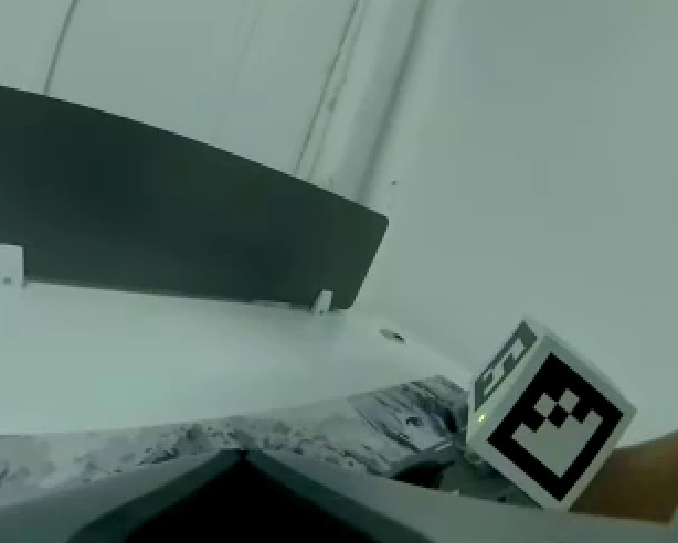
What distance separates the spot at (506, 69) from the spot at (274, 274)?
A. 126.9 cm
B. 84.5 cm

B

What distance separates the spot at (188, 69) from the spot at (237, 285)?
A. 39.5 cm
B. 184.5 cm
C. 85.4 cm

A

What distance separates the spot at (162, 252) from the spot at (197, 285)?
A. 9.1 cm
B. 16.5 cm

A

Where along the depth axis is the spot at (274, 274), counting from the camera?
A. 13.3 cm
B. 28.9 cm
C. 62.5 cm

C

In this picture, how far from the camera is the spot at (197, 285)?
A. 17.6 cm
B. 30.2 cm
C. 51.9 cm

C

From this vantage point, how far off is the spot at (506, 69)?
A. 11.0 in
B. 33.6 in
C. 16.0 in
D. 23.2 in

B

